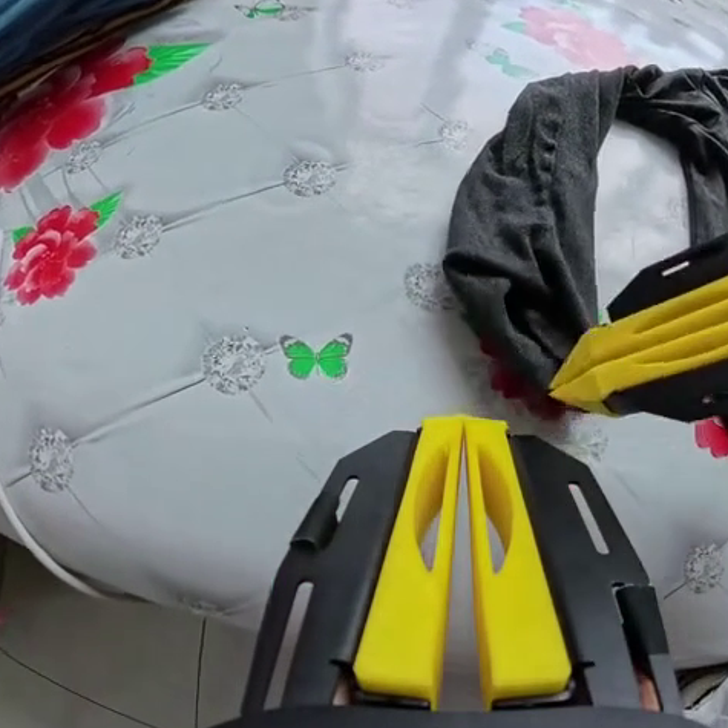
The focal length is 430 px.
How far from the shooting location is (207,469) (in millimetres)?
240

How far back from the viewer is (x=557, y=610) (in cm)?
6.1

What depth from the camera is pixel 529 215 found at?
0.293 m

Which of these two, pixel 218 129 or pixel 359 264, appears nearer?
pixel 359 264

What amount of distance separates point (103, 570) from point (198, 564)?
0.256 ft

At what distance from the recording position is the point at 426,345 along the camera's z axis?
0.271 meters

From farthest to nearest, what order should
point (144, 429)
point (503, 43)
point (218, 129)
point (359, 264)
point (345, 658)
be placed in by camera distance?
1. point (503, 43)
2. point (218, 129)
3. point (359, 264)
4. point (144, 429)
5. point (345, 658)

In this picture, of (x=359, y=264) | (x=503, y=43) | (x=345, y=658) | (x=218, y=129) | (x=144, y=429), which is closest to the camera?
(x=345, y=658)

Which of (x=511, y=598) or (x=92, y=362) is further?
(x=92, y=362)

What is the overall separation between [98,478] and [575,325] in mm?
315

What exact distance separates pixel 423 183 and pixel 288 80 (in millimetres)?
176

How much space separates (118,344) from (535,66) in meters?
0.469

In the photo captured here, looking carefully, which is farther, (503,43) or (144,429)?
(503,43)

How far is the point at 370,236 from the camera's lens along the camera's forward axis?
300 mm

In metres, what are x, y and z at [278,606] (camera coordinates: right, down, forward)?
(-0.018, 0.043, 0.072)

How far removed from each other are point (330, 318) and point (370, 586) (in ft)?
0.711

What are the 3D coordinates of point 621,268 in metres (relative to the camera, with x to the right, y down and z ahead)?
(0.199, -0.082, 0.297)

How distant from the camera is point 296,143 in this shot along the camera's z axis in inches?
13.04

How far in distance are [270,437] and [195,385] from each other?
0.057 meters

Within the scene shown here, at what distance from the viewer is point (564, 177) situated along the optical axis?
0.302 metres

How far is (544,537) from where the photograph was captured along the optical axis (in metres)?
0.075

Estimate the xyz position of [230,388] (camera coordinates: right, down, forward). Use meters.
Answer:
(-0.080, 0.013, 0.256)

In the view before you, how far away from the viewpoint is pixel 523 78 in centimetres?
37.6
